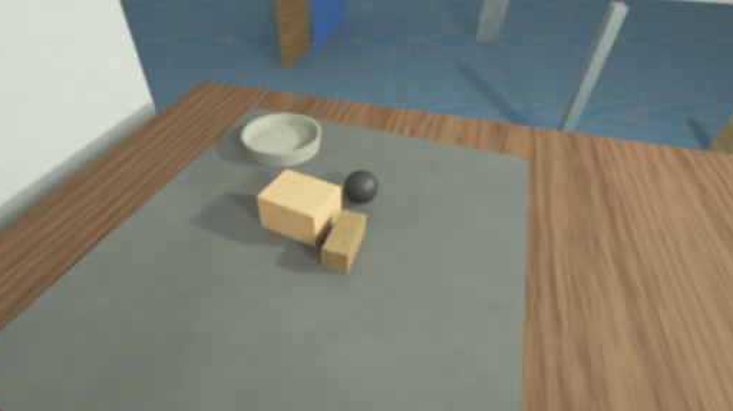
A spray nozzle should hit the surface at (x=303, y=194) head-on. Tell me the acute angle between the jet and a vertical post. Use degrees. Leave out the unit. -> 0
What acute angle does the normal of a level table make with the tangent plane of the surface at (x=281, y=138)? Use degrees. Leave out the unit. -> 90
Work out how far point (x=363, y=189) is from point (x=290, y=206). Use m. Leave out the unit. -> 0.090
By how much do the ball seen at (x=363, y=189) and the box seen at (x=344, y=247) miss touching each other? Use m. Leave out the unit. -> 0.032
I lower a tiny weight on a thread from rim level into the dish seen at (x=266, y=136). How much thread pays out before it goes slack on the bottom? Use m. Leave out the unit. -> 0.016
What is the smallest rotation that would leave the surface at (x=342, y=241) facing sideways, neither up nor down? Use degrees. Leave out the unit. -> 90
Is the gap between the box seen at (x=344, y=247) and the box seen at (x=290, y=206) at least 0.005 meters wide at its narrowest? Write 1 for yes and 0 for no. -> 1
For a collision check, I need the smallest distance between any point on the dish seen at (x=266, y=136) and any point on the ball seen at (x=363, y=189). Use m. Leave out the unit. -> 0.086
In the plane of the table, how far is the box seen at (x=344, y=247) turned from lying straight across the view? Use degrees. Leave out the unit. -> 74
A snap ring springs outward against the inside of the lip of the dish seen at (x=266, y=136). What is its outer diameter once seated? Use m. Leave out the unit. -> 0.102
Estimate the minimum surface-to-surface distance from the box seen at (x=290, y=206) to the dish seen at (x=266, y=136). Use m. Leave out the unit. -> 0.065
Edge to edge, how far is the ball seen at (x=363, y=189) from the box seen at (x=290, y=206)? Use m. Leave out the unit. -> 0.018
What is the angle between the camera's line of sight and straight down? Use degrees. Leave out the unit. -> 50
